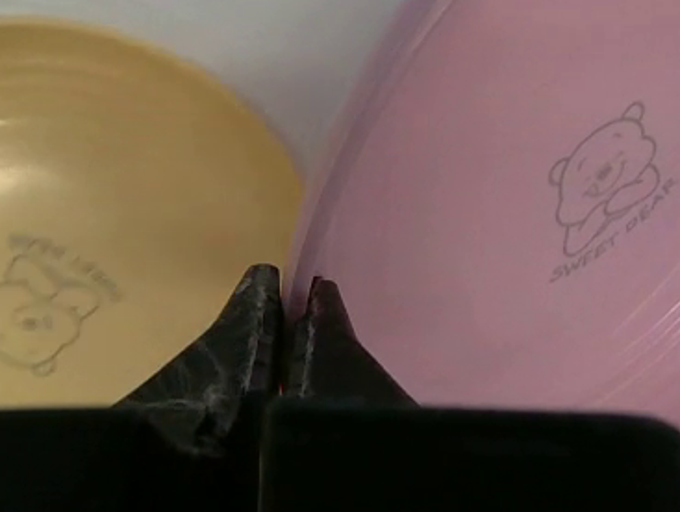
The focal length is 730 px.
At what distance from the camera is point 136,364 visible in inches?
10.45

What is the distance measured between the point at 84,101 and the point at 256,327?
0.165m

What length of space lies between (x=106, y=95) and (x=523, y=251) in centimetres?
14.9

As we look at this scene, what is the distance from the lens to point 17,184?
24.1cm

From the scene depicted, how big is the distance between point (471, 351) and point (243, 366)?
0.346 feet

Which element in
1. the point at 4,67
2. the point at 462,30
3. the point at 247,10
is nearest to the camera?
the point at 462,30

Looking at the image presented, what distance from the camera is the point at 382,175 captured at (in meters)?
0.141

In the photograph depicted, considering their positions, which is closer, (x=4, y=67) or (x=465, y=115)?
(x=465, y=115)

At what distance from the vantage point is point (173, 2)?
0.255m

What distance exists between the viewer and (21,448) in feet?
0.108

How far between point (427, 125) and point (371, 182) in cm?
1.5

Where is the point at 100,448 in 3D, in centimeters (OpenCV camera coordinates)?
(-1.2, 0.9, 3.6)

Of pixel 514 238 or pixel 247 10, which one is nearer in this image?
pixel 514 238

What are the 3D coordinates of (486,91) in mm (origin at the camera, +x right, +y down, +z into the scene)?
(29, -33, 144)

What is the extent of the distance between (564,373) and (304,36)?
6.06 inches

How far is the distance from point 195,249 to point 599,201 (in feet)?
0.474

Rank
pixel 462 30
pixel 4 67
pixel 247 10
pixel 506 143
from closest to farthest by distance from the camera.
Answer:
pixel 462 30 → pixel 506 143 → pixel 4 67 → pixel 247 10

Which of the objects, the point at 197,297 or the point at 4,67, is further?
the point at 197,297

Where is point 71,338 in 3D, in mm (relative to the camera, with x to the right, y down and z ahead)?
(-94, 29, 256)

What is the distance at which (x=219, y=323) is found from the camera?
0.112 meters

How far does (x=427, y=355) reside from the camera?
0.589 ft

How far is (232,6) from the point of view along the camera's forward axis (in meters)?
0.263

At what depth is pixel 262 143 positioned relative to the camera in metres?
0.254
